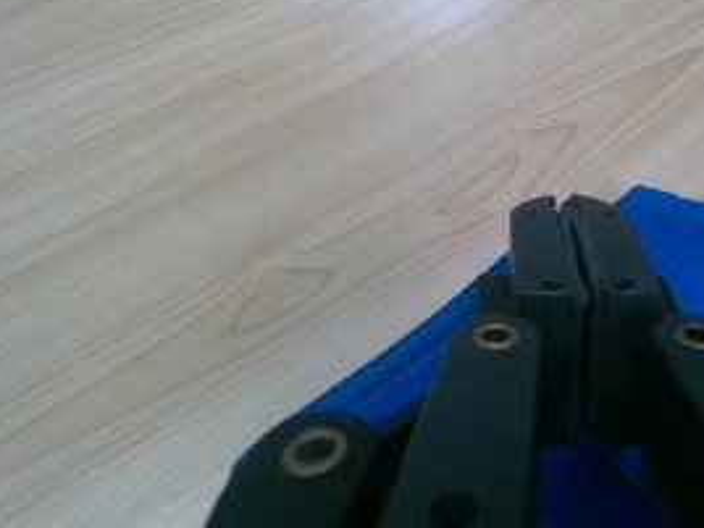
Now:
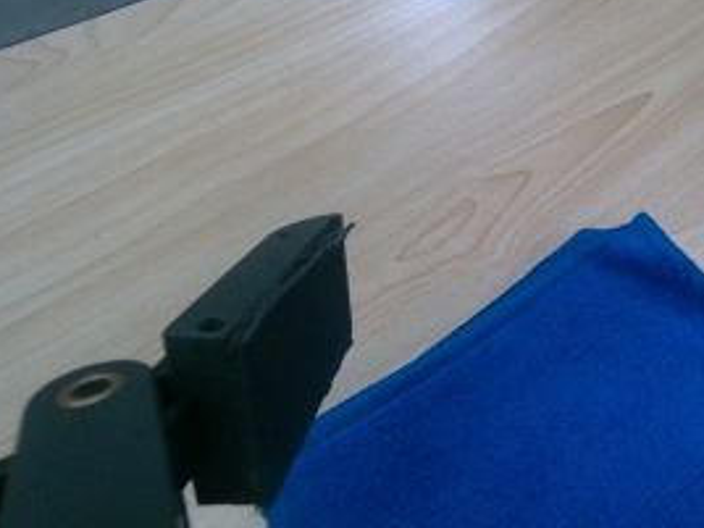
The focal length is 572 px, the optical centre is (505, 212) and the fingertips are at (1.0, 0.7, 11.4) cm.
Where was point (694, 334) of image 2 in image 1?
out of view
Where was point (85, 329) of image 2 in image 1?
[106, 275]
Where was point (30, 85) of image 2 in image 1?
[36, 12]
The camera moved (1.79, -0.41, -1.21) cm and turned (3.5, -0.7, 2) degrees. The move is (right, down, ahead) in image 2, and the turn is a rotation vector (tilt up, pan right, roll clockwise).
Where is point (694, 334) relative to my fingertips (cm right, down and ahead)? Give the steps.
Match in image 1: out of view, so can't triangulate
Depth: about 18.0 cm
Right of the camera = (x - centre x) * depth / focal length = (694 - 505) * 18.0 / 572 = 5.9 cm
Down from the camera = (y - centre y) * depth / focal length = (334 - 212) * 18.0 / 572 = 3.8 cm
Offset = (right, down, depth) - fingertips = (5.9, 3.8, 18.0) - (1.0, 0.7, 11.4) = (4.9, 3.1, 6.6) cm
Between the fingers? no
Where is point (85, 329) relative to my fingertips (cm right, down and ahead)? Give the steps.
Match in image 1: (106, 275)
Lens distortion: small
With the camera's turn undone = (106, 275) rotated by (-3.5, 0.7, -2) degrees = (116, 324)
Parallax in x = 116 - 85 = 31 px
Pixels from centre = 116 - 505 = -389 px
Depth = (focal length * move right - pixels from centre * move ahead) / parallax = (572 * 1.79 - (-389) * (-1.21)) / 31 = (1023.88 - 470.69) / 31 = 553.19 / 31 = 17.8 cm
Right of the camera: about -13.3 cm
Down from the camera: about 3.7 cm
Offset = (right, down, depth) - fingertips = (-13.3, 3.7, 17.8) - (1.0, 0.7, 11.4) = (-14.3, 3.0, 6.4) cm
Between the fingers? no
